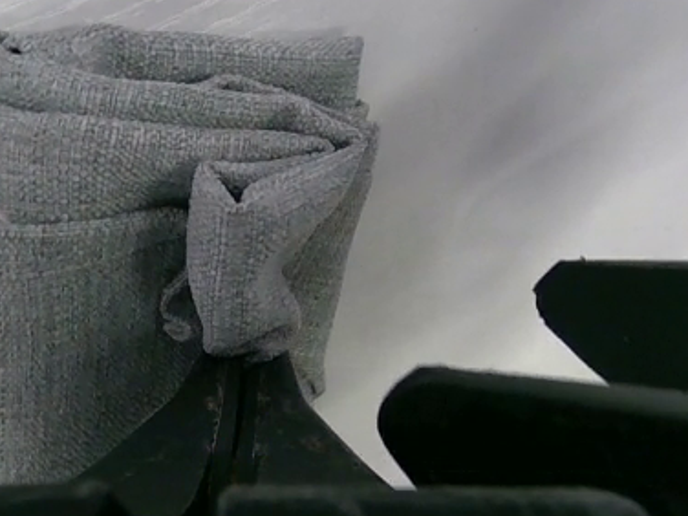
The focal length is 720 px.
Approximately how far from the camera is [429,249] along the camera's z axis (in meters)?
0.183

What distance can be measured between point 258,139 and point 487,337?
12.0cm

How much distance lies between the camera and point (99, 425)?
124 millimetres

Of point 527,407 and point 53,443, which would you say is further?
point 53,443

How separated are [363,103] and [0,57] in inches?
2.80

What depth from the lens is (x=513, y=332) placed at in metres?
0.219

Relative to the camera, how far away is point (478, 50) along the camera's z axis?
165 mm

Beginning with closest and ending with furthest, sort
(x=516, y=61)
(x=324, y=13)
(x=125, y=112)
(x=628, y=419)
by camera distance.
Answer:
(x=628, y=419) → (x=125, y=112) → (x=324, y=13) → (x=516, y=61)

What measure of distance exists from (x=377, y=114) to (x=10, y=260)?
0.084 metres

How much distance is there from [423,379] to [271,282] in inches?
1.32

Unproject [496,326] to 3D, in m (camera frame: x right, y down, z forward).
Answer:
(0.044, 0.020, 0.213)

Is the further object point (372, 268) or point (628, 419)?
point (372, 268)

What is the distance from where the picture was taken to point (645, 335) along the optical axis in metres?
0.150

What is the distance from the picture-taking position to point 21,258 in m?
0.105

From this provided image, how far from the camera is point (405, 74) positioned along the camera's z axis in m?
0.156

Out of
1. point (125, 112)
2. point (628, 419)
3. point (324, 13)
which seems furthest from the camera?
point (324, 13)

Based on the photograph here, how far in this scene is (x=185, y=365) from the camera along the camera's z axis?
0.130 m

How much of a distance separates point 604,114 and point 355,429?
10.8 centimetres

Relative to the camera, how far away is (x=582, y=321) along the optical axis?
156 millimetres

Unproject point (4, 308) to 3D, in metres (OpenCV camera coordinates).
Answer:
(-0.053, 0.008, 0.108)

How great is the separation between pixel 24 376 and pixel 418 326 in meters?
0.107

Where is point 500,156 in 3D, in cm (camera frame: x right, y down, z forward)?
(3.9, -2.5, 18.3)

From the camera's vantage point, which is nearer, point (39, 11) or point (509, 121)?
point (39, 11)
